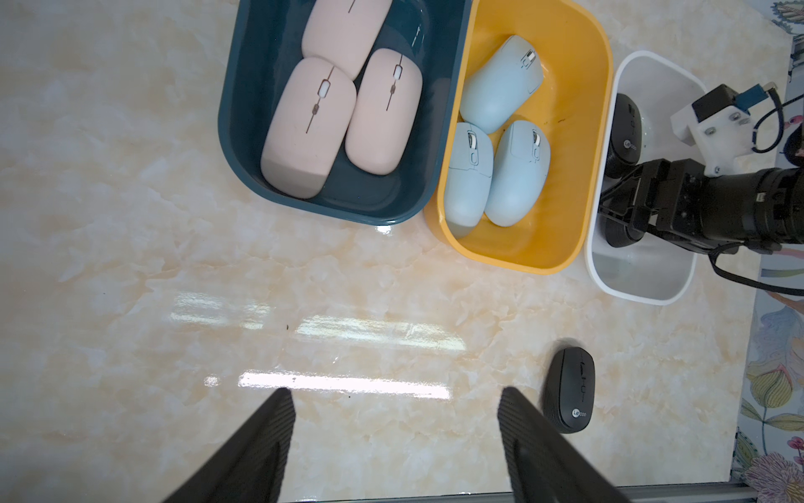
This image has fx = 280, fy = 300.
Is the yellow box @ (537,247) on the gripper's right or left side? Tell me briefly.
Easy: right.
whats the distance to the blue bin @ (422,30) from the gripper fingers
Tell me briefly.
Estimated at 12.7 in.
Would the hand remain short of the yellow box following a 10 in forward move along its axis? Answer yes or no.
No
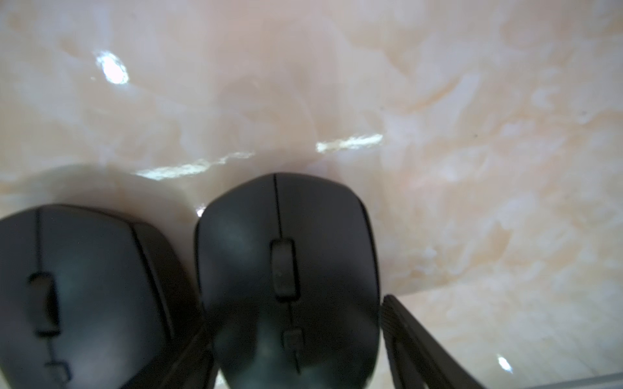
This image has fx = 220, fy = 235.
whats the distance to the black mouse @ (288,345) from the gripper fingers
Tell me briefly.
Estimated at 1.3 in.
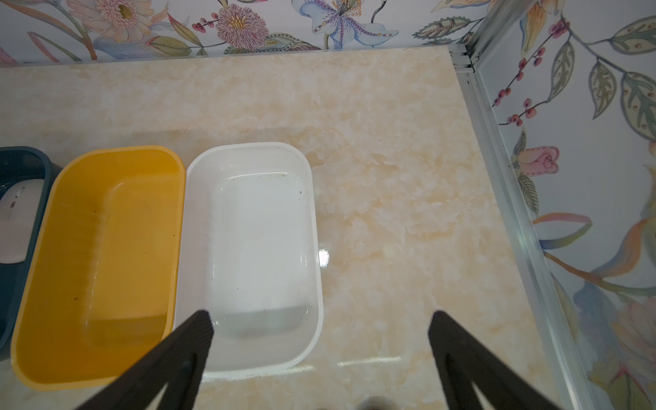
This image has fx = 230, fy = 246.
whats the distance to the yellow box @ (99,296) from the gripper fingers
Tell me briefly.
Estimated at 14.4 in.
